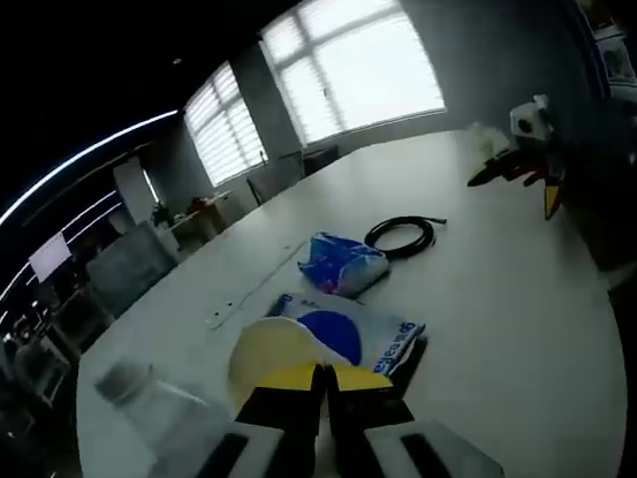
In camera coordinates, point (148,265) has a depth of 1.0 m.
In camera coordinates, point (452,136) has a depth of 1.2 m.
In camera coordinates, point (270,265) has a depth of 0.5 m.
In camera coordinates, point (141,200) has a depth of 4.8 m.
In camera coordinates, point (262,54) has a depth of 2.5 m.
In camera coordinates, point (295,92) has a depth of 2.6 m.
